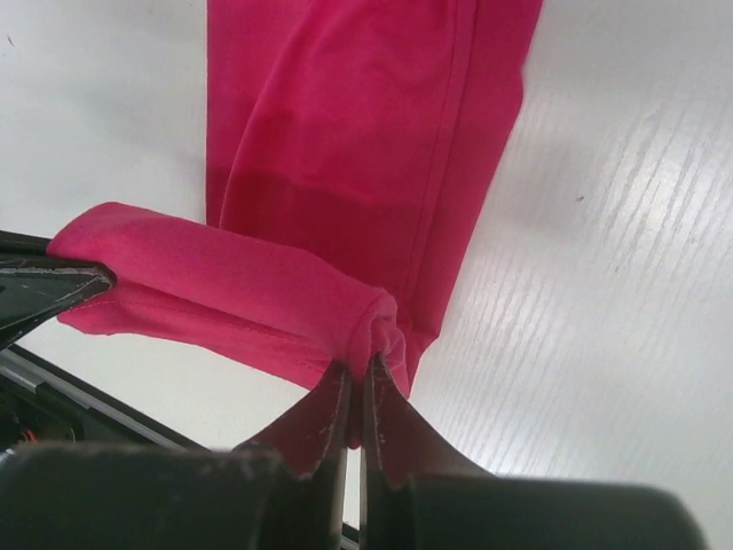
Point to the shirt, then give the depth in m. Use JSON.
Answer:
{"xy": [355, 127], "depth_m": 0.236}

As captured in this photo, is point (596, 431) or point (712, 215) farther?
point (596, 431)

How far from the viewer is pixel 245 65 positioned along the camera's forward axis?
0.819ft

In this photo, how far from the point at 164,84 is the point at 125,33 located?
4.1 cm

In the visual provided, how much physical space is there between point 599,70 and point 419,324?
162 mm

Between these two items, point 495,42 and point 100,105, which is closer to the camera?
point 495,42

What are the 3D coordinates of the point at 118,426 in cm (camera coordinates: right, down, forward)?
(-24.0, 13.0, 40.0)

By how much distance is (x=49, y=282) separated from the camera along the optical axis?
0.585 feet

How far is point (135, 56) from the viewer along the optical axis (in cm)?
27.2

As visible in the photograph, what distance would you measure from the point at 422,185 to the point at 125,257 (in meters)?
0.150

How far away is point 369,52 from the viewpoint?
22.0cm

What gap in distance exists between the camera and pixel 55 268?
17.8 cm

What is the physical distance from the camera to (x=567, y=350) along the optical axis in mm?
246

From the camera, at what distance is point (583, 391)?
25.1 centimetres

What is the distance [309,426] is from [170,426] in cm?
36.1

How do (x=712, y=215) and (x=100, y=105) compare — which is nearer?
(x=712, y=215)

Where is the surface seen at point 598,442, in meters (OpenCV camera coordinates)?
(0.138, 0.093, 0.259)

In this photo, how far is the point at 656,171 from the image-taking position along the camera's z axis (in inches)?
7.93
